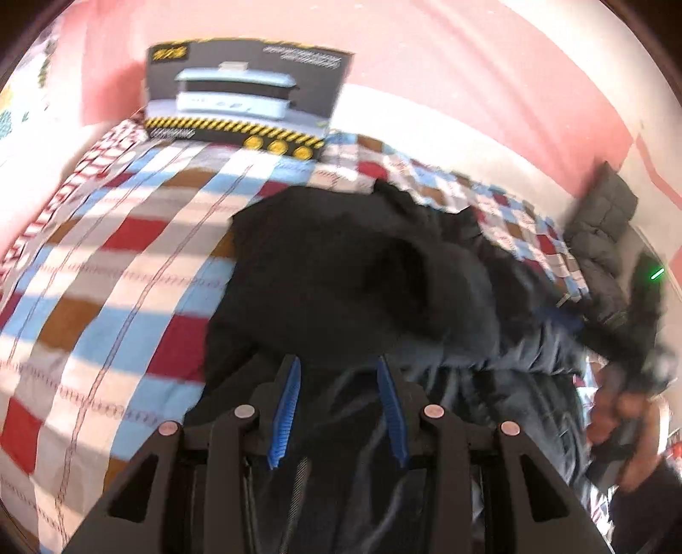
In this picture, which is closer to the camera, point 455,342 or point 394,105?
point 455,342

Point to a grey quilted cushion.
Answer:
[605, 222]

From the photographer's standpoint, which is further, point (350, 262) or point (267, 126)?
point (267, 126)

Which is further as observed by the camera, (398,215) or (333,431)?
(398,215)

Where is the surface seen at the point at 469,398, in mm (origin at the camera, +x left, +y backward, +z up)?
(-132, -223, -106)

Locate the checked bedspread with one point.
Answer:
(107, 264)

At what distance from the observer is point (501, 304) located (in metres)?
0.251

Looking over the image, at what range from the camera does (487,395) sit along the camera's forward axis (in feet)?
0.749

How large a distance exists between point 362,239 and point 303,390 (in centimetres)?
16.0

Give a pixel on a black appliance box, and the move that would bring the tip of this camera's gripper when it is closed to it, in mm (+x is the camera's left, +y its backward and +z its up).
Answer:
(243, 107), offset (182, -264, 397)

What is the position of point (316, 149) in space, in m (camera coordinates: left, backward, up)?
(0.041, -0.475, 0.291)

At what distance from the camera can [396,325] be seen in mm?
215

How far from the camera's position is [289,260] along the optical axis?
0.740ft

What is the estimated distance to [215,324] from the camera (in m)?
0.196

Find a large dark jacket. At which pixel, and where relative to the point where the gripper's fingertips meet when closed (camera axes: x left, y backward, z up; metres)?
[354, 277], offset (-0.016, -0.108, 0.048)

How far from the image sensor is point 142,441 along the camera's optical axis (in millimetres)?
137

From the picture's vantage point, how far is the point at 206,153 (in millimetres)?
409

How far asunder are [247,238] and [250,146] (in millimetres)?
344

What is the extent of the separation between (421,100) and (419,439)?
2.483 feet

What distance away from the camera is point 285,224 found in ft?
0.817

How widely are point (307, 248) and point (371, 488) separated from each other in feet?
0.675
